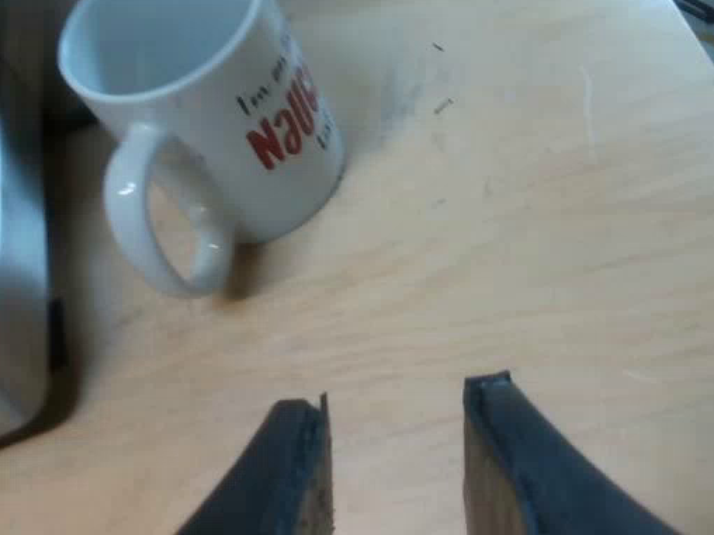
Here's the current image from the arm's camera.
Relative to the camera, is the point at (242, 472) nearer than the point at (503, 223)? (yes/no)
Yes
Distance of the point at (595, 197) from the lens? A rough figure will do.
Approximately 33 centimeters
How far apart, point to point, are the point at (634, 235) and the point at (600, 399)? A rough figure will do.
Approximately 7 centimeters
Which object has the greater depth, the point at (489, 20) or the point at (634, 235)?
The point at (489, 20)
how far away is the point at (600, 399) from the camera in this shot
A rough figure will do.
Approximately 29 centimeters
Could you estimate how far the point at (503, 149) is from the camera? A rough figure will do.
Approximately 36 centimeters
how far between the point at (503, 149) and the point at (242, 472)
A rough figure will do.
Approximately 29 centimeters
